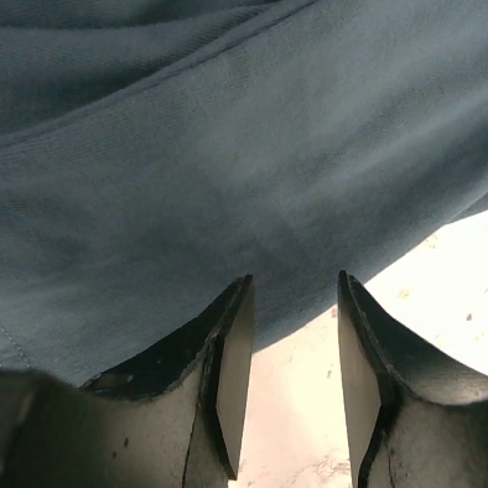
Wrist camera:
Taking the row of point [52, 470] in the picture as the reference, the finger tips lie above it.
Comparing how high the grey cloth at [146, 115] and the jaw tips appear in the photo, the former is higher.
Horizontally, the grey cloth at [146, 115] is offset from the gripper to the left.
